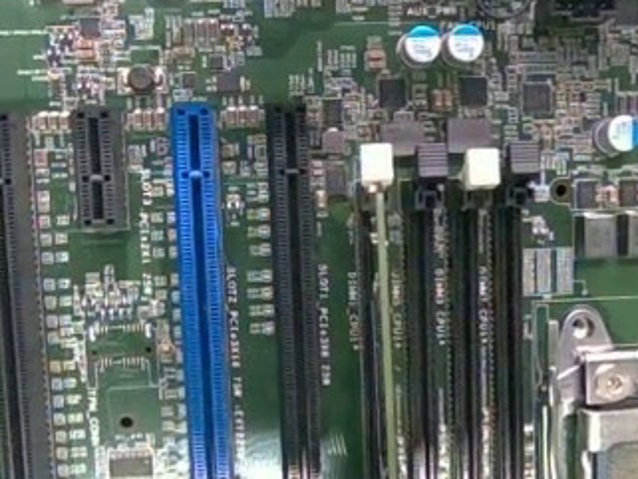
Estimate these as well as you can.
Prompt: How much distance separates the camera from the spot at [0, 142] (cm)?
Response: 17.1 centimeters

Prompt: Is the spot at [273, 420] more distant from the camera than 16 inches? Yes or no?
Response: no

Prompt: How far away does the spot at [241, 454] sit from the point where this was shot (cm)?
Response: 18.1 centimeters

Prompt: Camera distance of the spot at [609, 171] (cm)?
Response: 18.2 centimeters

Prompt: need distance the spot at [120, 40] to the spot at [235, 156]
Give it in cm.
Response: 3.5 centimeters

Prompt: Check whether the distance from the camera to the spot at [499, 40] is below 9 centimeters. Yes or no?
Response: no

